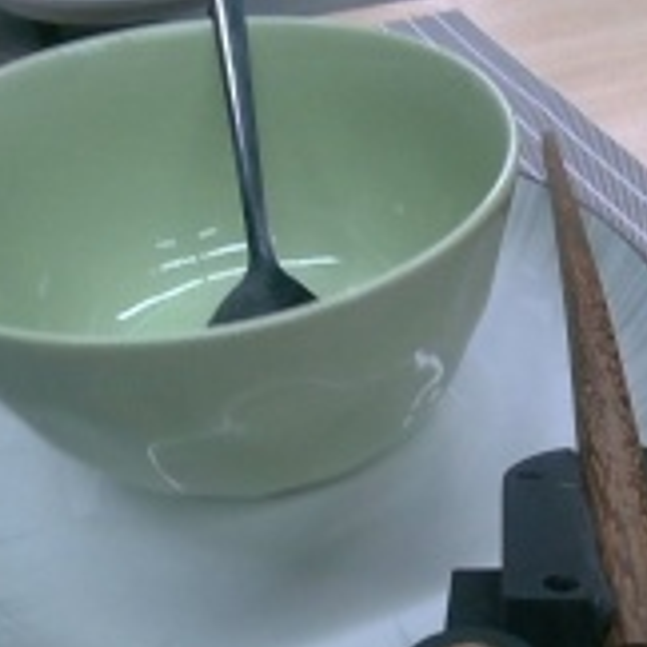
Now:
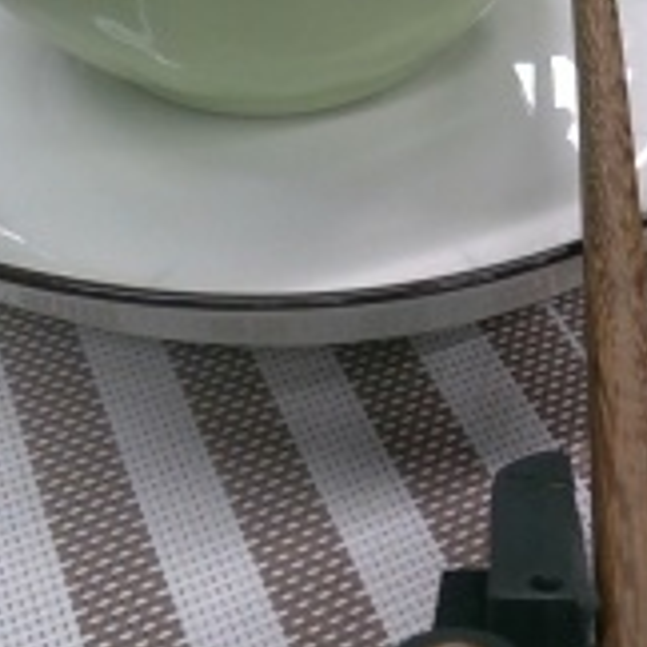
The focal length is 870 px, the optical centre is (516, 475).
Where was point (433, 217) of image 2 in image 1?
[378, 584]
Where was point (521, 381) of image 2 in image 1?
out of view
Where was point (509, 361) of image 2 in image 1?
out of view
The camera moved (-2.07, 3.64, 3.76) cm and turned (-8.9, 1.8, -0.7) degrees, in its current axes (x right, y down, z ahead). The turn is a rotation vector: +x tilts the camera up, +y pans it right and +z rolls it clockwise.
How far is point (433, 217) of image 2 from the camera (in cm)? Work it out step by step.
Same point in image 1: (378, 584)
Lens distortion: small
With the camera's turn undone = (378, 584) rotated by (8.9, -1.8, 0.7) degrees = (350, 447)
Parallax in y = 447 - 217 = 230 px
Pixels from centre = 447 - 475 = -28 px
Depth = (focal length * move down - pixels from centre * move ahead) / parallax = (870 * 3.64 - (-28) * 3.76) / 230 = (3166.8 - (-105.28)) / 230 = 3272.08 / 230 = 14.2 cm
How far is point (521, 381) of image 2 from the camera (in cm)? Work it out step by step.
Same point in image 1: out of view, so can't triangulate
Depth by eye ≈ 13.3 cm
